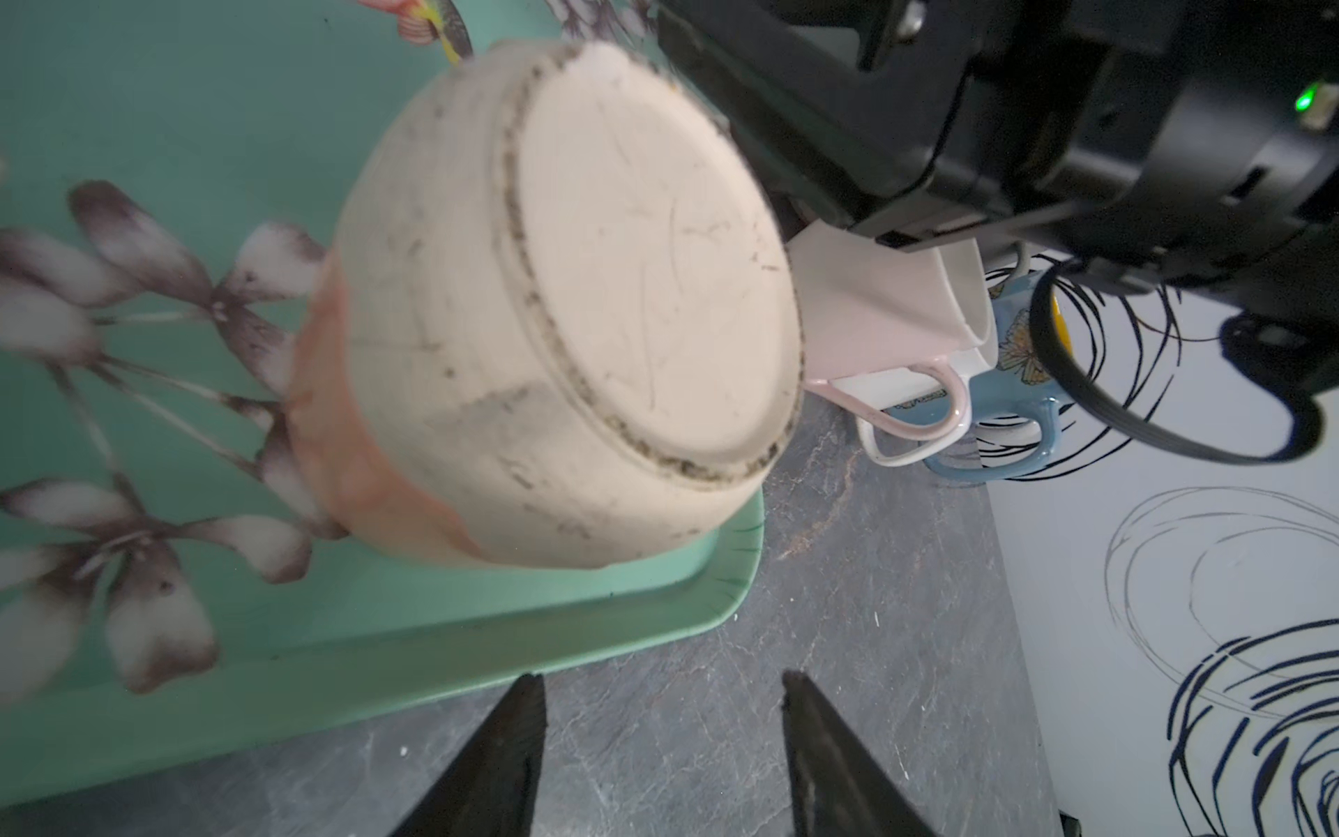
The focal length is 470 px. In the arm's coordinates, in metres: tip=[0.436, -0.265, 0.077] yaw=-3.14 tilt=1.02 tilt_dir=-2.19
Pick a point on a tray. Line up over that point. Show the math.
Tray: pixel (402, 635)
Going straight down, the gripper lands at: (533, 658)
Error right in the picture ≈ -0.032 m
Error up in the picture ≈ 0.007 m
Picture right, in the arm's axes = (cos(yaw), sin(yaw)) = (cos(-3.14), sin(-3.14)) = (-1.000, -0.002)
Picture up, in the arm's axes = (-sin(yaw), cos(yaw)) = (0.002, -1.000)
Move = error right * picture right + error up * picture up = -0.032 * (-1.000, -0.002) + 0.007 * (0.002, -1.000) = (0.032, -0.007) m
New position = tip + move = (0.436, -0.265) + (0.032, -0.007) = (0.468, -0.272) m
Length of the move = sqrt(0.032^2 + (-0.007)^2) = 0.033 m
Already lined up (within 0.02 m)? 0.033 >= 0.02, so no
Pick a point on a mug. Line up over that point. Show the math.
Mug: pixel (895, 312)
Going straight down, the gripper lands at: (533, 658)
Error right in the picture ≈ 0.116 m
Error up in the picture ≈ 0.119 m
Picture right, in the arm's axes = (cos(yaw), sin(yaw)) = (cos(-3.14), sin(-3.14)) = (-1.000, -0.002)
Picture up, in the arm's axes = (-sin(yaw), cos(yaw)) = (0.002, -1.000)
Move = error right * picture right + error up * picture up = 0.116 * (-1.000, -0.002) + 0.119 * (0.002, -1.000) = (-0.116, -0.119) m
New position = tip + move = (0.436, -0.265) + (-0.116, -0.119) = (0.320, -0.384) m
Length of the move = sqrt((-0.116)^2 + (-0.119)^2) = 0.166 m
Already lined up (within 0.02 m)? 0.166 >= 0.02, so no
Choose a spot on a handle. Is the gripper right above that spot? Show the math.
Handle: pixel (1043, 413)
Going straight down, the gripper lands at: (533, 658)
Error right in the picture ≈ 0.307 m
Error up in the picture ≈ 0.115 m
Picture right, in the arm's axes = (cos(yaw), sin(yaw)) = (cos(-3.14), sin(-3.14)) = (-1.000, -0.002)
Picture up, in the arm's axes = (-sin(yaw), cos(yaw)) = (0.002, -1.000)
Move = error right * picture right + error up * picture up = 0.307 * (-1.000, -0.002) + 0.115 * (0.002, -1.000) = (-0.307, -0.116) m
New position = tip + move = (0.436, -0.265) + (-0.307, -0.116) = (0.129, -0.381) m
Length of the move = sqrt((-0.307)^2 + (-0.116)^2) = 0.328 m
Lined up (within 0.02 m)? 0.328 >= 0.02, so no
